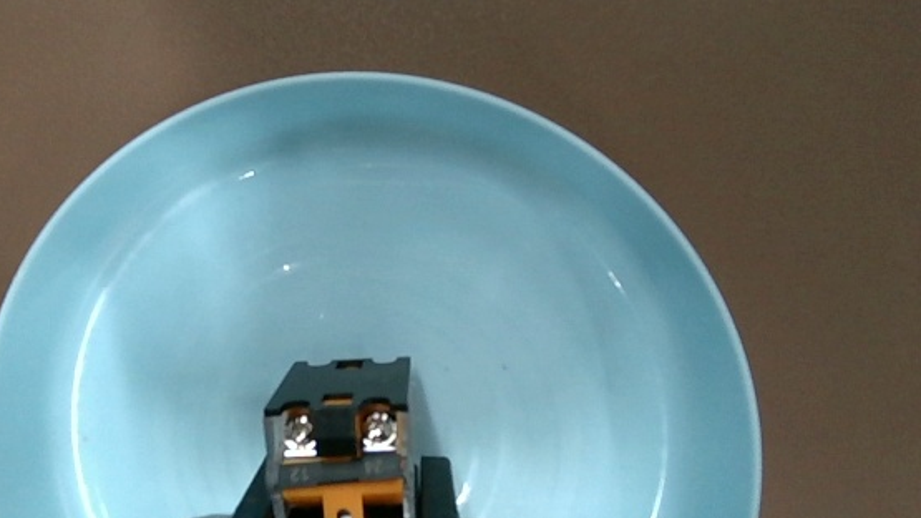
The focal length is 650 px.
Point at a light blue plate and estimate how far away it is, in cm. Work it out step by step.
Position in the image: (336, 215)
Edge pixels: (2, 309), (745, 365)
Span in pixels = sqrt((745 - 2)**2 + (365 - 309)**2) = 745 px
True span ~ 17.4 cm
Depth = focal length * true span / span in pixels = 650 * 17.4 / 745 = 15.2 cm
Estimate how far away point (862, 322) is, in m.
0.16
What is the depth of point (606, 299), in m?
0.16
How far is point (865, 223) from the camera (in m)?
0.16
